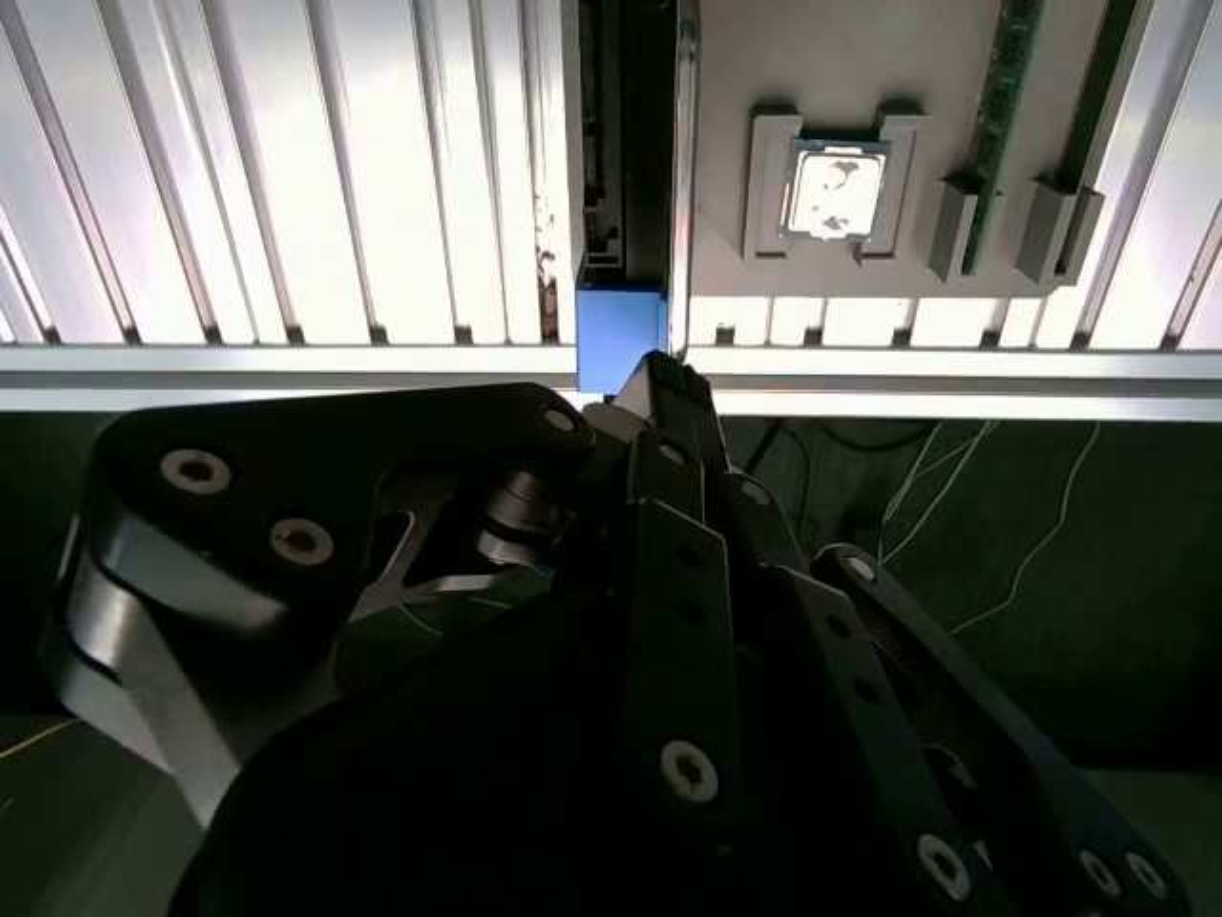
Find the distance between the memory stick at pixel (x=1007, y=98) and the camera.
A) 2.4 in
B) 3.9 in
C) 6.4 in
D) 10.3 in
D
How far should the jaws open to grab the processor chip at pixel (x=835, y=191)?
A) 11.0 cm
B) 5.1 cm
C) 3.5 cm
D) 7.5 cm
C
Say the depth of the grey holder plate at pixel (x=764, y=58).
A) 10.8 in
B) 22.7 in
A
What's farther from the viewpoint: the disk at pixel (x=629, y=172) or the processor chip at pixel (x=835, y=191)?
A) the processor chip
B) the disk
A
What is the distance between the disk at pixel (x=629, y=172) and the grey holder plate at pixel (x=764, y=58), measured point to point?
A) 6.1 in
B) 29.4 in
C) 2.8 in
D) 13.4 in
A
